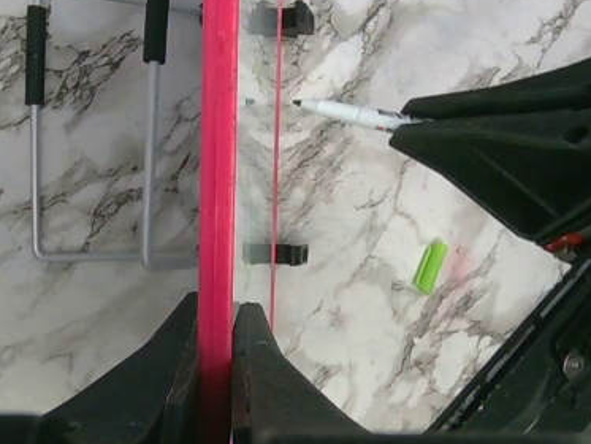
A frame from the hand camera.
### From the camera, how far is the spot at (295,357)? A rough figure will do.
About 18 inches from the camera.

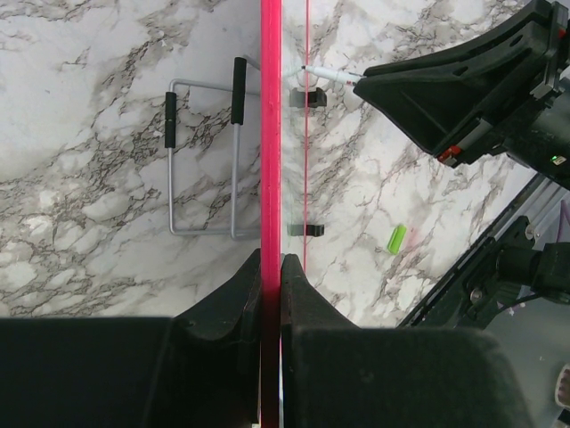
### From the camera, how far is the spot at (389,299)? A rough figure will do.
About 20 inches from the camera.

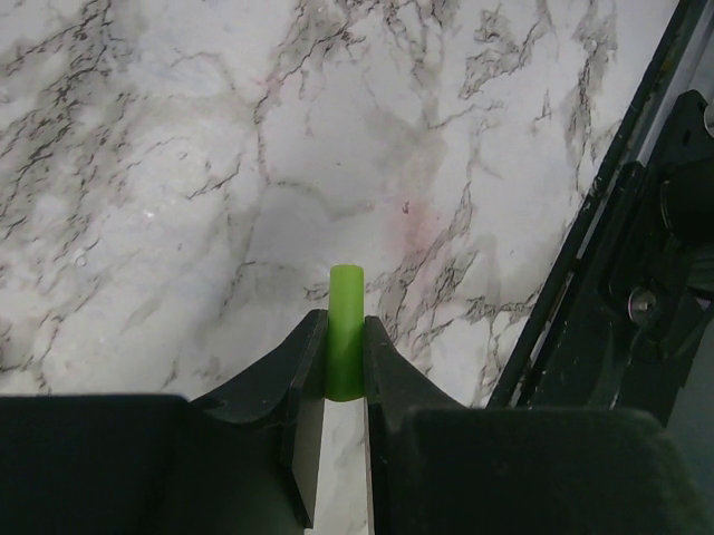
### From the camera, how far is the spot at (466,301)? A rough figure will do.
About 10 inches from the camera.

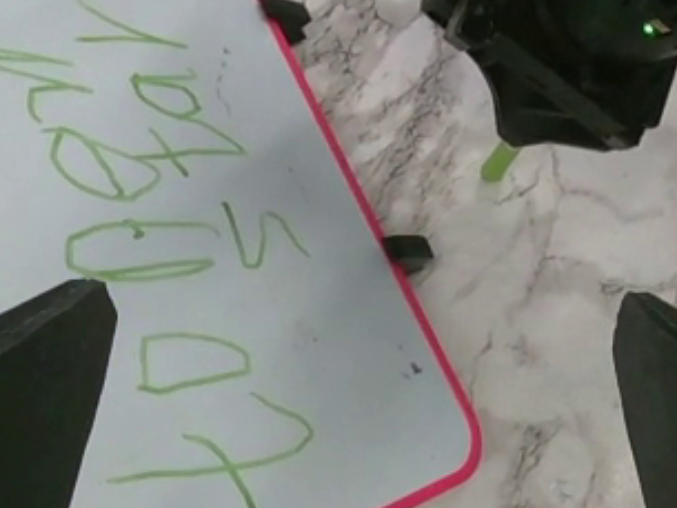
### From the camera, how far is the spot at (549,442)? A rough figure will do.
About 17 inches from the camera.

